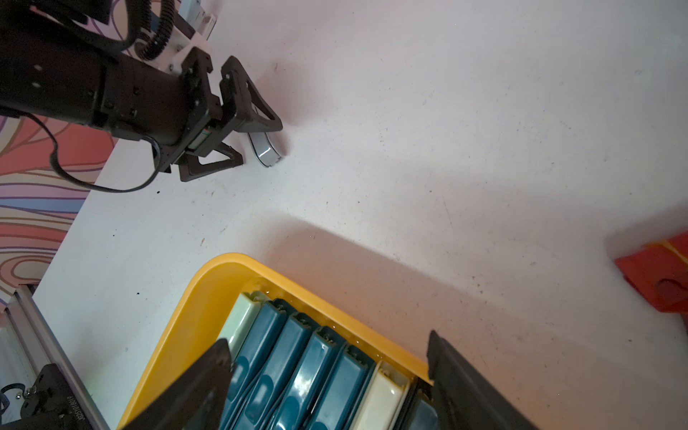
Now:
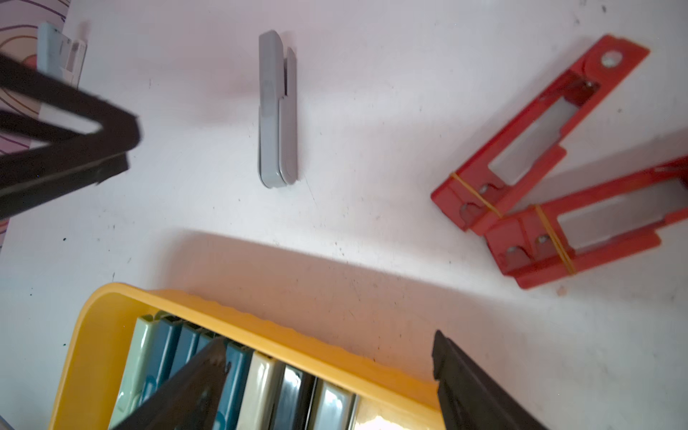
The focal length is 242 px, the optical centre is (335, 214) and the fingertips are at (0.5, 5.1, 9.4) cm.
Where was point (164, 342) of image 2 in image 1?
[265, 327]
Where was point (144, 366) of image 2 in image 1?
[239, 346]
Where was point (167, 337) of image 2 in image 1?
[270, 323]
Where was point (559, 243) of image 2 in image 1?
out of view
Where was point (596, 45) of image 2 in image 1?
out of view
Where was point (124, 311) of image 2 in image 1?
[230, 282]
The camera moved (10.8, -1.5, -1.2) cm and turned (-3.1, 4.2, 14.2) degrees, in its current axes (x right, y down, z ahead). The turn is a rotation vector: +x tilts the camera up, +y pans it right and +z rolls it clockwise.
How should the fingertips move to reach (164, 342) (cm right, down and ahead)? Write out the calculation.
Same point in image 1: (265, 327)
Lens distortion: small
With the camera's turn undone = (265, 327) rotated by (3.1, -4.2, -14.2) degrees = (276, 329)
Disparity in x = 276 - 164 = 112 px
Pixels from centre = 276 - 335 = -59 px
Depth = (focal length × move right - pixels from centre × move ahead) / disparity = (242 × 10.8 - (-59) × (-1.2)) / 112 = (2613.6 - 70.8) / 112 = 2542.8 / 112 = 22.7 cm
Right of the camera ≈ -16.1 cm
Down from the camera ≈ 11.2 cm
From the fingertips = (right, down, depth) - fingertips = (-16.1, 11.2, 22.7) - (0.5, 5.1, 9.4) = (-16.6, 6.1, 13.3) cm
Would the fingertips close on that exact spot? no
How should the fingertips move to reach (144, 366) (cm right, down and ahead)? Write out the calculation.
Same point in image 1: (239, 346)
Lens distortion: small
With the camera's turn undone = (239, 346) rotated by (3.1, -4.2, -14.2) degrees = (255, 354)
Disparity in x = 255 - 144 = 111 px
Pixels from centre = 255 - 335 = -80 px
Depth = (focal length × move right - pixels from centre × move ahead) / disparity = (242 × 10.8 - (-80) × (-1.2)) / 111 = (2613.6 - 96) / 111 = 2517.6 / 111 = 22.7 cm
Right of the camera ≈ -18.0 cm
Down from the camera ≈ 13.4 cm
From the fingertips = (right, down, depth) - fingertips = (-18.0, 13.4, 22.7) - (0.5, 5.1, 9.4) = (-18.5, 8.3, 13.3) cm
Would the fingertips close on that exact spot? no
